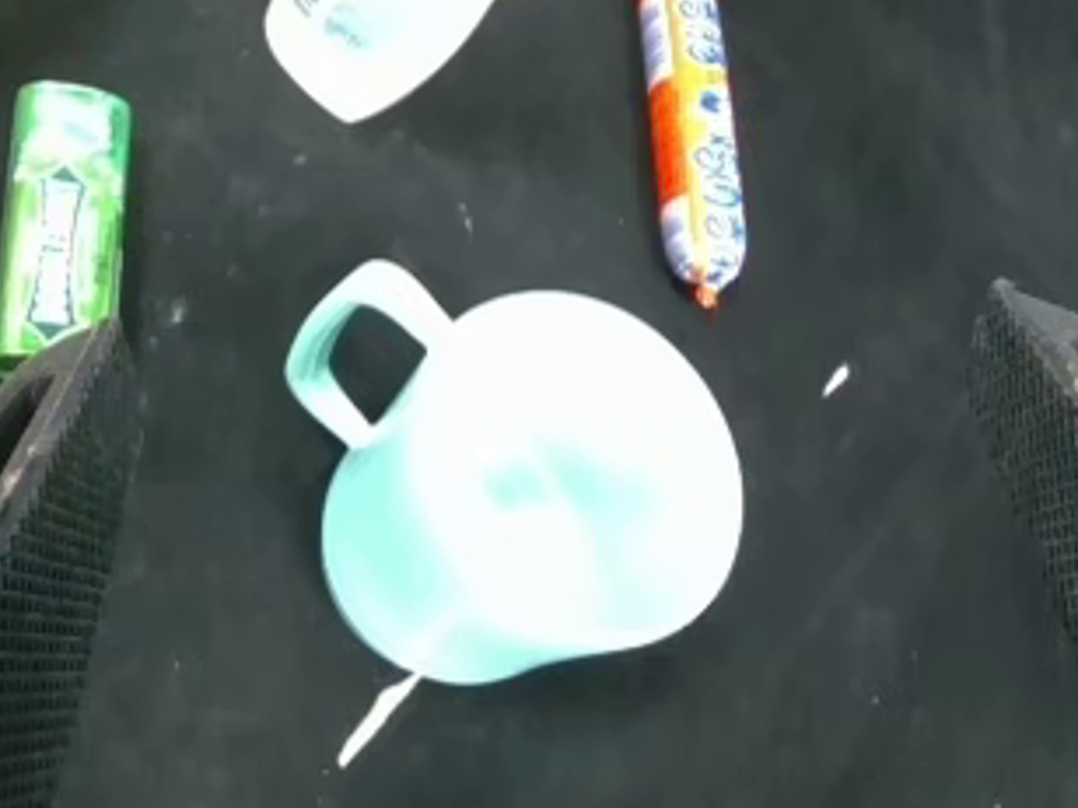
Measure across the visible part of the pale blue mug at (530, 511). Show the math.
Physical span ~ 7.6 cm
Edges: (489, 303), (560, 660)
Apparent span = sqrt((560 - 489)**2 + (660 - 303)**2) = 364 px
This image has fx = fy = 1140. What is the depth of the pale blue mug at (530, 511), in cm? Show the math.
Distance from the camera = focal length * physical span / apparent span = 1140 * 7.6 / 364 = 23.8 cm
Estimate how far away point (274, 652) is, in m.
0.288
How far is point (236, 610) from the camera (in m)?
0.290
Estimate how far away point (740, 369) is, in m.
0.384
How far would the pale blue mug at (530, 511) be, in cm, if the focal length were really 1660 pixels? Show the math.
Distance from the camera = focal length * physical span / apparent span = 1660 * 7.6 / 364 = 34.7 cm
